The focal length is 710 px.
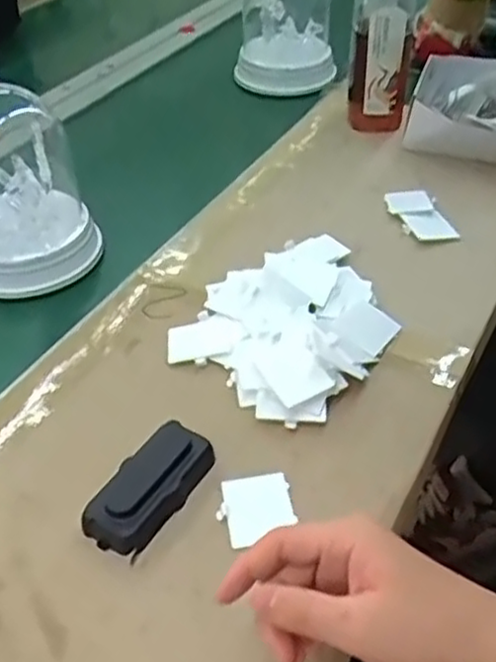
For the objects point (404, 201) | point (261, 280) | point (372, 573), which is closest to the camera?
point (372, 573)

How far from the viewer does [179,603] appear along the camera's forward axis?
462 millimetres

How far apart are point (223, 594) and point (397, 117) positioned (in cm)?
75.5

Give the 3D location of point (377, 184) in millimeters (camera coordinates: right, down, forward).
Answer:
(157, -176, 860)

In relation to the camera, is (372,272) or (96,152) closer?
(372,272)

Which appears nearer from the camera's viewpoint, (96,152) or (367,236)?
(367,236)

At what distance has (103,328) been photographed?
0.69 meters

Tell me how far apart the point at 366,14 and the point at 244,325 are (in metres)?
0.49

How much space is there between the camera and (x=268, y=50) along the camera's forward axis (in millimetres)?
1092

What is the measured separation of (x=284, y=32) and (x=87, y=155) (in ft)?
1.23

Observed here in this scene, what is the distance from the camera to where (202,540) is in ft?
1.65

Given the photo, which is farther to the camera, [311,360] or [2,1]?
[2,1]

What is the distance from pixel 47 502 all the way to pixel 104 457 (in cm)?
5.5

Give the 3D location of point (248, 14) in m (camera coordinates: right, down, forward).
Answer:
(0.001, -0.480, 1.079)

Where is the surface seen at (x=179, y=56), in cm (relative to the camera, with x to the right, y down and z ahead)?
(-10.8, -42.9, 111.3)

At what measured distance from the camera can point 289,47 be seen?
3.536 ft

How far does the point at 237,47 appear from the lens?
110.6 centimetres

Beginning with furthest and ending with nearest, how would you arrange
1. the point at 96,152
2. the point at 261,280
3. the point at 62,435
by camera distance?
the point at 96,152 → the point at 261,280 → the point at 62,435

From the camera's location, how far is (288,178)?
2.846 ft

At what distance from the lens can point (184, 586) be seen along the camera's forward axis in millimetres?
471

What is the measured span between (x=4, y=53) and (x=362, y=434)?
1111mm

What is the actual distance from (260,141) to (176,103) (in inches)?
5.89

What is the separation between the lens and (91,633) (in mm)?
456
